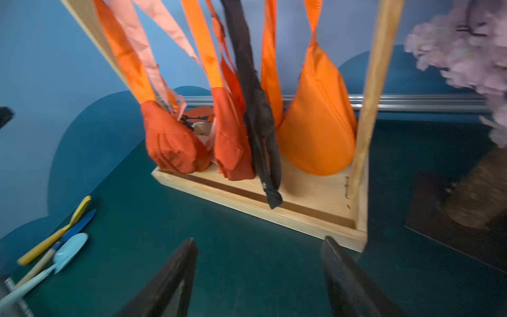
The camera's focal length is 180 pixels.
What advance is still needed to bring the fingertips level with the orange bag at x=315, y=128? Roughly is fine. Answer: 251mm.
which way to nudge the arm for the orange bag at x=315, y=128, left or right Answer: Right.
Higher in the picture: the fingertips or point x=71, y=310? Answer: The fingertips.
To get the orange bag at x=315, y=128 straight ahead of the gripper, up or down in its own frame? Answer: Down.
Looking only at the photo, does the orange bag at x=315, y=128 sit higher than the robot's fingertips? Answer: Yes.
